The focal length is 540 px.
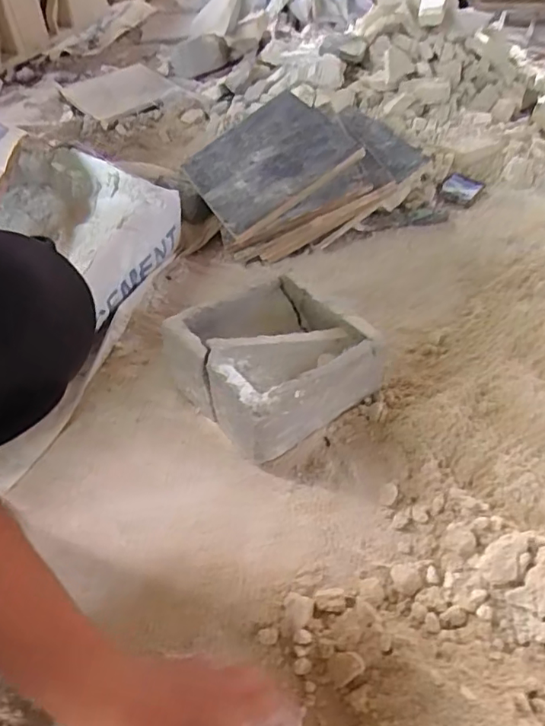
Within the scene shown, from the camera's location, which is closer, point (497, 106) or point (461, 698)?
point (461, 698)

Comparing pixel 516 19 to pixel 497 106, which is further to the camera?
pixel 516 19

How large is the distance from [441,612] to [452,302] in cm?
47.2

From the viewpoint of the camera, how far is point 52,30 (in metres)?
1.575

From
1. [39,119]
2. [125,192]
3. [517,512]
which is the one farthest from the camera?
[39,119]

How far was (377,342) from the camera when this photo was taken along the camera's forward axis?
61.8 centimetres

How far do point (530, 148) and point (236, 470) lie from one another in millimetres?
935

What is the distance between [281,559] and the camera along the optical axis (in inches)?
21.27

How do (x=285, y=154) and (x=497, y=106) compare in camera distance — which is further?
(x=497, y=106)

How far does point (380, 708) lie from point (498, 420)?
327 mm

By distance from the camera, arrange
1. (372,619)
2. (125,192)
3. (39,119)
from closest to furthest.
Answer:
(372,619) → (125,192) → (39,119)

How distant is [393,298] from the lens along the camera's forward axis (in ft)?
2.731

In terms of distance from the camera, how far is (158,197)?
0.848 metres

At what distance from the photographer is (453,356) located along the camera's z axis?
711mm

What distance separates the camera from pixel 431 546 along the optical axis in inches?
21.41

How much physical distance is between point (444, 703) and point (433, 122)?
1.071 m

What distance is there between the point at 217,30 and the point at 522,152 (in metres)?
0.797

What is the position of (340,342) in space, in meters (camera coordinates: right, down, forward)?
(0.081, -0.025, 0.643)

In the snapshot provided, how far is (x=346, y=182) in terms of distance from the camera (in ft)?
2.713

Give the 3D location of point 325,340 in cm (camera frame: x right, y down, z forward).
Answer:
(6.3, -2.7, 64.3)

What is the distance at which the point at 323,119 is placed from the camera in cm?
90.7

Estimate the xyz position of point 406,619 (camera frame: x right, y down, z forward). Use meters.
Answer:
(0.122, 0.235, 0.495)

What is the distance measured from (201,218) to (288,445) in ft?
1.717
